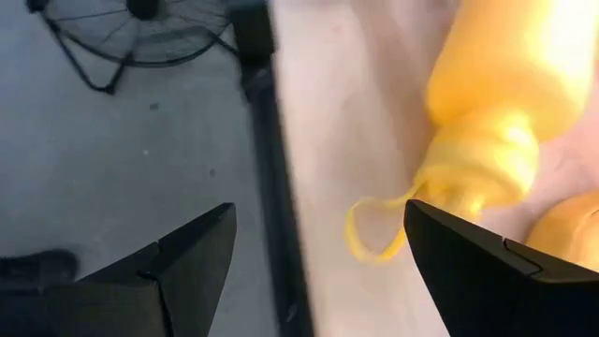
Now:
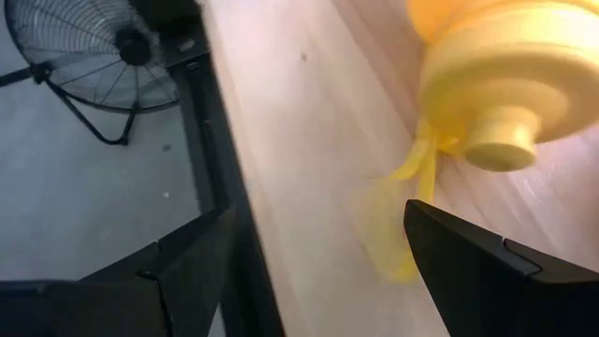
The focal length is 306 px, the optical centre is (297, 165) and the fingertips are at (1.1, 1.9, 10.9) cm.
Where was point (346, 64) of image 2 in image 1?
[376, 118]
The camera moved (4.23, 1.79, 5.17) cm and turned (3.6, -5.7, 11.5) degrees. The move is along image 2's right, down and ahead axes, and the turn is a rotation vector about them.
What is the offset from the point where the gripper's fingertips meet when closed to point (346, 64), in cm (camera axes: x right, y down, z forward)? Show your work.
In image 1: (376, 118)
Lens distortion: small
Corrected for the turn = (376, 118) rotated by (-3.6, 5.7, -11.5) degrees = (399, 118)
Parallax in y = 118 - 64 = 54 px
Pixels from centre = 118 - 165 = -47 px
Depth = (focal length * move down - pixels from centre * move ahead) / parallax = (306 * 1.79 - (-47) * 5.17) / 54 = (547.74 - (-242.99)) / 54 = 790.73 / 54 = 14.6 cm
Right of the camera = (x - centre x) * depth / focal length = (346 - 297) * 14.6 / 306 = 2.3 cm
Down from the camera = (y - centre y) * depth / focal length = (64 - 165) * 14.6 / 306 = -4.8 cm
From the fingertips = (right, down, depth) - fingertips = (2.3, -4.8, 14.6) - (1.1, 1.9, 10.9) = (1.2, -6.7, 3.7) cm
Would the fingertips close on that exact spot? no
